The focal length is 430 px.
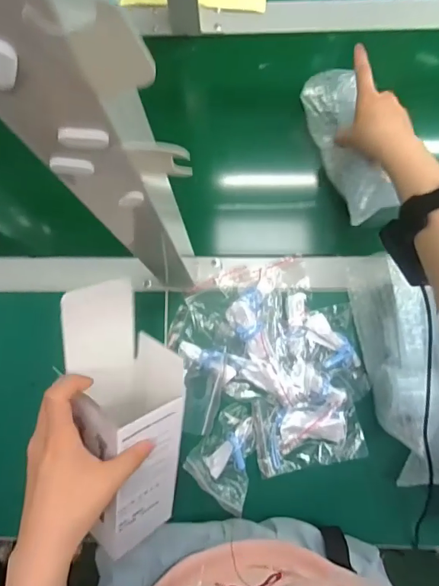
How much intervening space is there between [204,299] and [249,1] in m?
0.404

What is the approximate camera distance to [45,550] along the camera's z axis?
291 mm

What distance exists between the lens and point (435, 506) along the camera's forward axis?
0.447m

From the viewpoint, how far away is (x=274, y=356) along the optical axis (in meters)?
0.493

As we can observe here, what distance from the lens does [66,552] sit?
29.6 cm

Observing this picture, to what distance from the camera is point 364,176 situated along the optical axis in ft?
1.575

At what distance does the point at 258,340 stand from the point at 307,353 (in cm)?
6.0

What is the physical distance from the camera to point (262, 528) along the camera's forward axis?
445mm

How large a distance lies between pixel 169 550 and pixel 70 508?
0.184 metres

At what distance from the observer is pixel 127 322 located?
392 millimetres

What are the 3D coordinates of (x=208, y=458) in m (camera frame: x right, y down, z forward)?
(-0.012, 0.193, 0.492)

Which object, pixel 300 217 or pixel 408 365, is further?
pixel 300 217

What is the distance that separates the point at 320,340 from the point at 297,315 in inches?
1.51

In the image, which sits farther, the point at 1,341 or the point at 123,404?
the point at 1,341

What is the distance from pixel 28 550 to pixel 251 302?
319mm

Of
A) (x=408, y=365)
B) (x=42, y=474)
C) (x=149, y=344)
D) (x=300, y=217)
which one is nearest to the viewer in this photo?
(x=42, y=474)

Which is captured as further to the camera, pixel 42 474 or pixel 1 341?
pixel 1 341

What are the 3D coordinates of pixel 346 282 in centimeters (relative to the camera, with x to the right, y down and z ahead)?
(15.6, -1.2, 52.8)

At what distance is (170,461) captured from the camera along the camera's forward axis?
0.405m

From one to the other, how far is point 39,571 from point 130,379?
16.6 cm

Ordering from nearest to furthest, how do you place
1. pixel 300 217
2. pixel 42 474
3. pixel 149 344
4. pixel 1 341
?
pixel 42 474
pixel 149 344
pixel 1 341
pixel 300 217

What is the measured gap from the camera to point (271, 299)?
52.0cm

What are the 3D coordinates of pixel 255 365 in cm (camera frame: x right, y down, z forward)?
(4.2, 8.5, 49.4)
